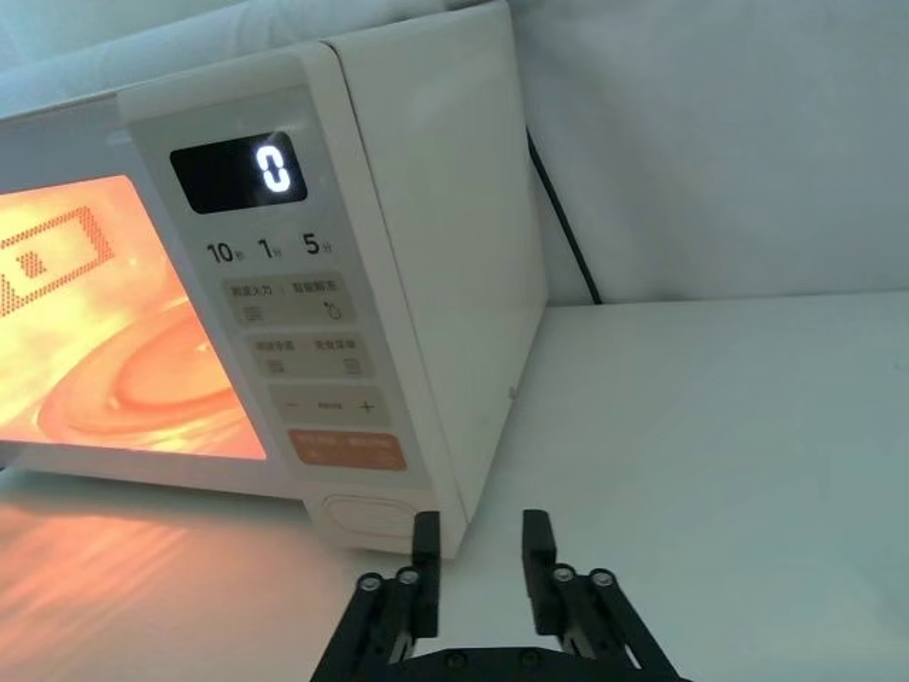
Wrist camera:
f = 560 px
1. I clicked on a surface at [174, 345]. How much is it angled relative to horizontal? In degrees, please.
6
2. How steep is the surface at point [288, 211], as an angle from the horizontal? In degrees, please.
89
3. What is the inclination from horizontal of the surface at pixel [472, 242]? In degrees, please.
89
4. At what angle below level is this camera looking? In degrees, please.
29
